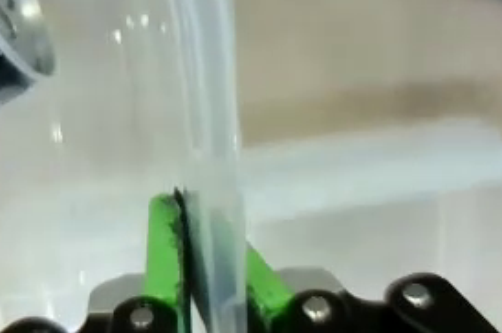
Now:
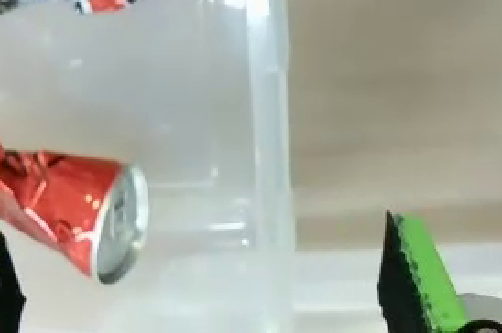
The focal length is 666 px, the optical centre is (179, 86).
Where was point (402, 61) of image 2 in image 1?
out of view
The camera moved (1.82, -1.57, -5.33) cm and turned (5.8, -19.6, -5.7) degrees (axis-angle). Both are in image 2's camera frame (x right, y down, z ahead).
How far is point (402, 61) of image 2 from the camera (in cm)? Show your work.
Match in image 1: out of view, so can't triangulate
Estimated depth ≈ 35.7 cm
